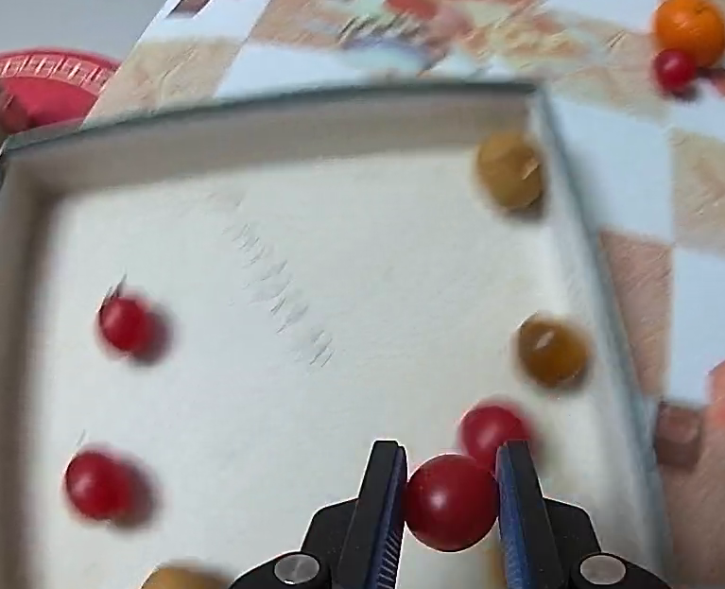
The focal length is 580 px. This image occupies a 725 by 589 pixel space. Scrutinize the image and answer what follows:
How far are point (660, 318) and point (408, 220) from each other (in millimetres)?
98

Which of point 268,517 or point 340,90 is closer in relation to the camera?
point 268,517

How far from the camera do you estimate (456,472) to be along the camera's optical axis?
10.9cm

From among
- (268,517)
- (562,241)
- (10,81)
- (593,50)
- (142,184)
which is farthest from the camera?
(10,81)

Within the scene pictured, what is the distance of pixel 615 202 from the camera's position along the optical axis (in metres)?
0.209

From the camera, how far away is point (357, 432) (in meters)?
0.174

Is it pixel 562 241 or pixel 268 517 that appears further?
pixel 562 241

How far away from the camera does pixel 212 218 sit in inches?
8.25

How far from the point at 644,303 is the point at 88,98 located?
1.740ft

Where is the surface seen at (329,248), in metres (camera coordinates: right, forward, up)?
(-0.012, 0.202, 0.016)

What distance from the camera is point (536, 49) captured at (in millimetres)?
245

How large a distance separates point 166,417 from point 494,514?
11.4 centimetres

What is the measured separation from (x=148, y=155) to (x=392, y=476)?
160mm

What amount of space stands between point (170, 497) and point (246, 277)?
77 millimetres

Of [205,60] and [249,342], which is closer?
[249,342]

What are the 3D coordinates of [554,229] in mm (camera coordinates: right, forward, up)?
(66, 193, 23)

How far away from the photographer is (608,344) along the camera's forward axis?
0.507 ft

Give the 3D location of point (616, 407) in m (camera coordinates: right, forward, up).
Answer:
(0.071, 0.150, -0.032)

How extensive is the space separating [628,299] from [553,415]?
0.054m

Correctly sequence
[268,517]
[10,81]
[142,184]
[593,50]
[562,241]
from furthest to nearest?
[10,81], [593,50], [142,184], [562,241], [268,517]

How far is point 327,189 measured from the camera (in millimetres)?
212

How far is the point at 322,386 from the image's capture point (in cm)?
18.1

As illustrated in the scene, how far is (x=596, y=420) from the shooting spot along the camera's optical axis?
0.166m
